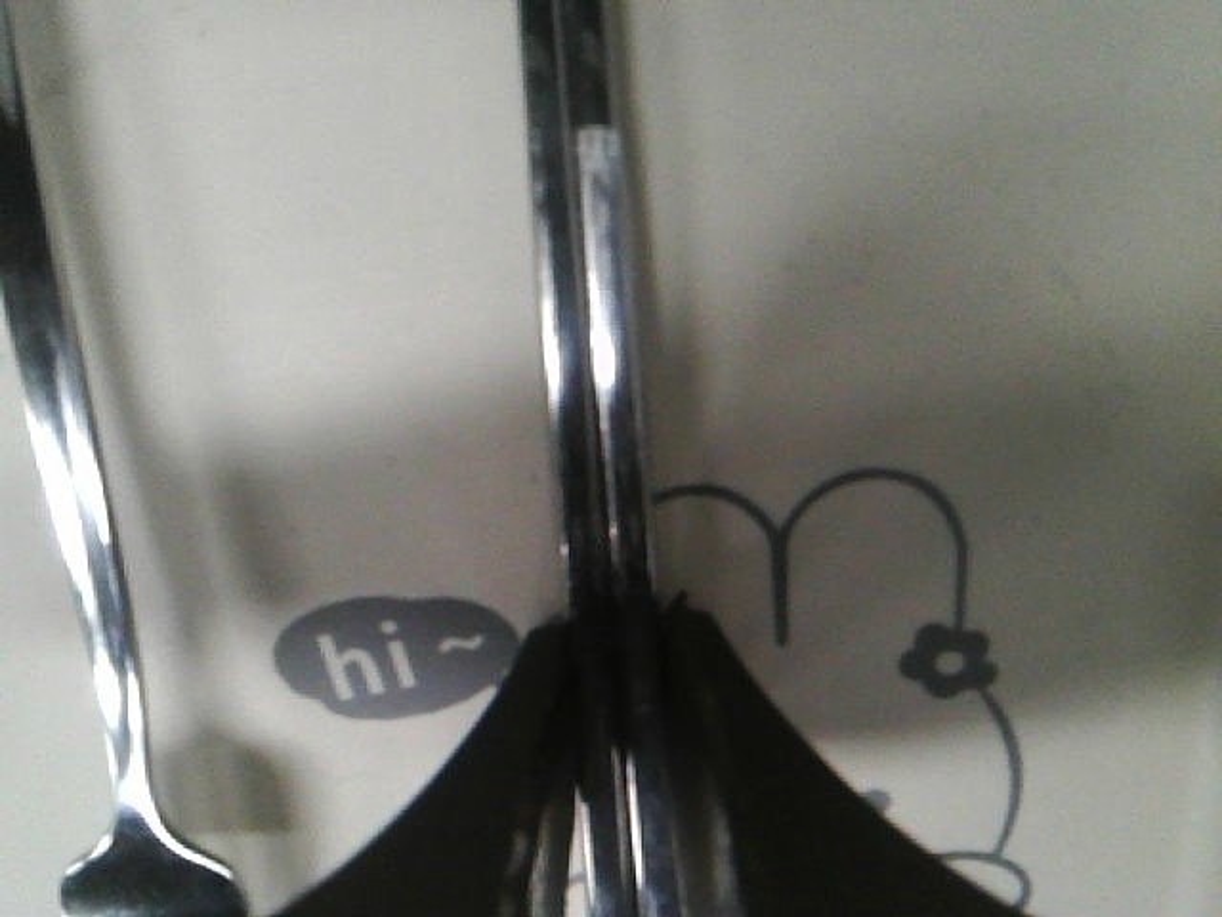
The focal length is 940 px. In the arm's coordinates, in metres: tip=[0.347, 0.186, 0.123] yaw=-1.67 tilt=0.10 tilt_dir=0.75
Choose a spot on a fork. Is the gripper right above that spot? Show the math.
Fork: pixel (142, 874)
Spot straight below the gripper: (629, 694)
Error right in the image ~ -0.060 m
Error up in the image ~ -0.019 m
Image right, in the arm's axes = (cos(yaw), sin(yaw)) = (cos(-1.67), sin(-1.67)) = (-0.099, -0.995)
Image up, in the arm's axes = (-sin(yaw), cos(yaw)) = (0.995, -0.099)
Move = error right * image right + error up * image up = -0.060 * (-0.099, -0.995) + (-0.019) * (0.995, -0.099) = (-0.013, 0.062) m
Goal = tip + move = (0.347, 0.186) + (-0.013, 0.062) = (0.334, 0.248) m
Length of the move = sqrt((-0.013)**2 + 0.062**2) = 0.063 m
Lined up (within 0.02 m)? 0.063 >= 0.02, so no
